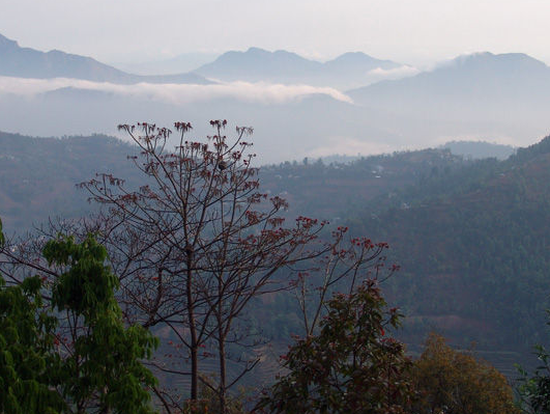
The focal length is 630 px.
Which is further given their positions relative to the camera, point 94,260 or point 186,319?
point 186,319

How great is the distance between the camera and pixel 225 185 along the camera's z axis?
8.33m

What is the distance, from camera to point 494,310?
56771 millimetres

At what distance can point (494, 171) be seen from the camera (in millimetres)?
79095

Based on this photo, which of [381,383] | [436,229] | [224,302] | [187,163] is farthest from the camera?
[436,229]

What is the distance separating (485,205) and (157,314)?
63.5m

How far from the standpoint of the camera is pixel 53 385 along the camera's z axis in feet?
18.0

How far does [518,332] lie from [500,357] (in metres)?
3.96

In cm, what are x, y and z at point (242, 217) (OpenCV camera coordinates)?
(-44, 14, 847)

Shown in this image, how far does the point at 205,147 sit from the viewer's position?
7.54 metres

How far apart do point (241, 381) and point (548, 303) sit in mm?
24644

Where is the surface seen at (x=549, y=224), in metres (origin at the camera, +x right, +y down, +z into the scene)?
(25.15, 1.51, 60.78)

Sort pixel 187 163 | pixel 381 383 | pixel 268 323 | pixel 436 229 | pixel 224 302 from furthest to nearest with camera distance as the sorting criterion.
pixel 436 229 > pixel 268 323 > pixel 224 302 > pixel 187 163 > pixel 381 383

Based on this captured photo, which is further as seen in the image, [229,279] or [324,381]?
[229,279]

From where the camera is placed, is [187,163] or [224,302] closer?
[187,163]

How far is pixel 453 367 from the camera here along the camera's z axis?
1593 cm

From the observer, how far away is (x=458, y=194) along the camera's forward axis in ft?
242

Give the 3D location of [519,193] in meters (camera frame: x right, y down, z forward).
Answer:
(24.54, -1.46, 66.09)

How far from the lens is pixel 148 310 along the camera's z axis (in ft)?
24.8

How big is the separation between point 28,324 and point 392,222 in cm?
6587

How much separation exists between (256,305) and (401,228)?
19.1 m

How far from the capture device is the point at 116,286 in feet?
18.5

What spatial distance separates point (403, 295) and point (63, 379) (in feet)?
184
